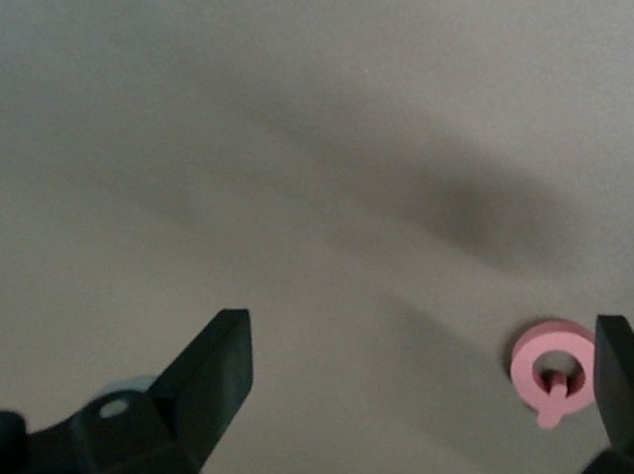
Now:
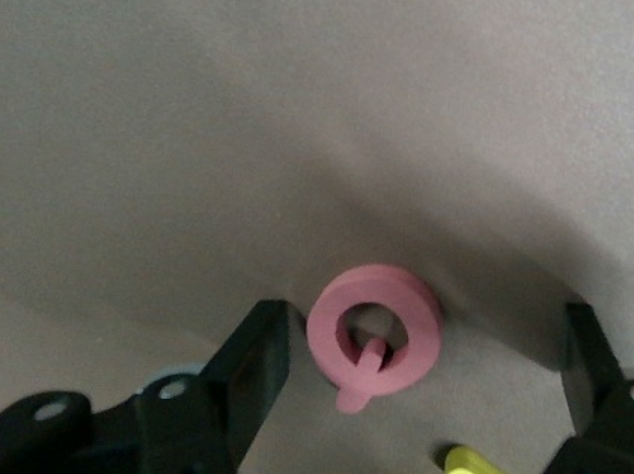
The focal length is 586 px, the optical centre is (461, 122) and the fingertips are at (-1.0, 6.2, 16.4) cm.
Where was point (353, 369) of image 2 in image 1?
[547, 397]
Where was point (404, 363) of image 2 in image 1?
[583, 389]
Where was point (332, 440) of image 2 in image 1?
[537, 449]
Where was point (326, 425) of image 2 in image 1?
[531, 438]
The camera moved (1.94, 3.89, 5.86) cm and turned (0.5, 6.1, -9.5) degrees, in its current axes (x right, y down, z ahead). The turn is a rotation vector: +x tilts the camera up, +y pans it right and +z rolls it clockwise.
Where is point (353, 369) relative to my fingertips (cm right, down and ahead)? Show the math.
Match in image 1: (547, 397)
Lens distortion: small
Without the rotation = (547, 397) rotated by (-0.5, -6.1, 9.5) degrees = (438, 407)
Shift in x = 438 − 353 = 85 px
Pixels from centre = 438 − 461 = -23 px
Depth = (focal length × move right − pixels from centre × move ahead) / shift = (586 × 1.94 − (-23) × 5.86) / 85 = (1136.84 − (-134.78)) / 85 = 1271.62 / 85 = 15.0 cm
Right of the camera = (x − centre x) × depth / focal length = (353 − 461) × 15.0 / 586 = -2.8 cm
Down from the camera = (y − centre y) × depth / focal length = (369 − 122) × 15.0 / 586 = 6.3 cm
From the fingertips = (right, down, depth) − fingertips = (-2.8, 6.3, 15.0) − (-1.0, 6.2, 16.4) = (-1.8, 0.1, -1.4) cm
Between the fingers? yes
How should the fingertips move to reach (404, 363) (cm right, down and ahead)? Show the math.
Match in image 1: (583, 389)
Lens distortion: small
Without the rotation = (583, 389) rotated by (-0.5, -6.1, 9.5) degrees = (474, 403)
Shift in x = 474 − 404 = 70 px
Pixels from centre = 474 − 461 = 13 px
Depth = (focal length × move right − pixels from centre × move ahead) / shift = (586 × 1.94 − 13 × 5.86) / 70 = (1136.84 − 76.18) / 70 = 1060.66 / 70 = 15.2 cm
Right of the camera = (x − centre x) × depth / focal length = (404 − 461) × 15.2 / 586 = -1.5 cm
Down from the camera = (y − centre y) × depth / focal length = (363 − 122) × 15.2 / 586 = 6.3 cm
From the fingertips = (right, down, depth) − fingertips = (-1.5, 6.3, 15.2) − (-1.0, 6.2, 16.4) = (-0.5, 0.1, -1.2) cm
Between the fingers? yes
